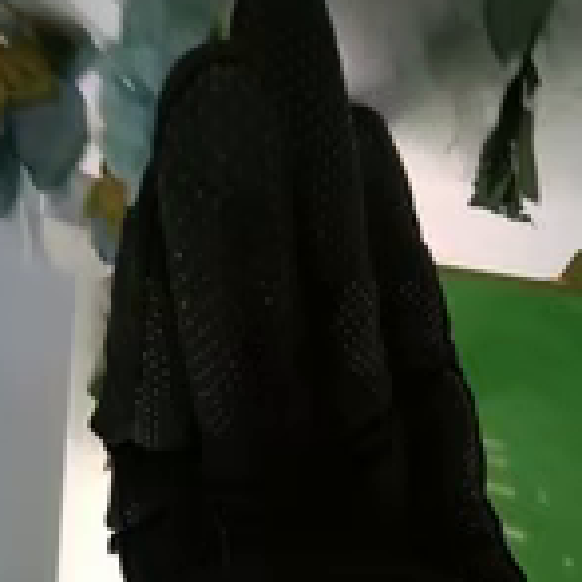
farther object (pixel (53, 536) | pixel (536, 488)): pixel (53, 536)
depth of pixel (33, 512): 3.12 metres
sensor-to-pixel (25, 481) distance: 3.14 metres
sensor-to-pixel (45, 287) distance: 3.15 metres
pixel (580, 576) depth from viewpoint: 0.98 metres
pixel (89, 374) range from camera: 3.12 metres
